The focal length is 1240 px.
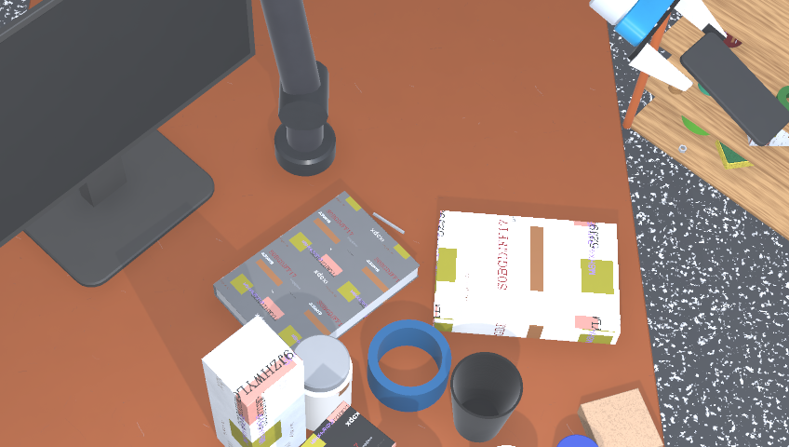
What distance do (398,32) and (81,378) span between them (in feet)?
2.175

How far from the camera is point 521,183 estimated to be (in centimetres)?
164.5

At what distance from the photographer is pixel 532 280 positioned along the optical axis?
5.020 feet

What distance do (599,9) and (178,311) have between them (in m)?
0.629

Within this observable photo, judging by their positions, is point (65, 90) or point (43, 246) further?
point (43, 246)

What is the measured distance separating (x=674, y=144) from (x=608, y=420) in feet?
4.838

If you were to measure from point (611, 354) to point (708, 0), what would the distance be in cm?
117.3

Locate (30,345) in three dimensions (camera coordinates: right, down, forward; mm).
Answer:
(-436, 146, 1489)

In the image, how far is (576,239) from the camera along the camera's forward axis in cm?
156.4

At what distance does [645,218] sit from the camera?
271.0 cm

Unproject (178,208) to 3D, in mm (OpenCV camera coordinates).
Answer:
(-276, -20, 1589)

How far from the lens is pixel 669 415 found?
2468 millimetres

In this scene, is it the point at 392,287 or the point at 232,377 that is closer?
the point at 232,377

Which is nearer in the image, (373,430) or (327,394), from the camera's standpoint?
(373,430)

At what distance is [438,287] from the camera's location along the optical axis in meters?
1.519

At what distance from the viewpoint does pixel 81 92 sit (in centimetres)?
139.5

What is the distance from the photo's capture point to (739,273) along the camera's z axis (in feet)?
8.687
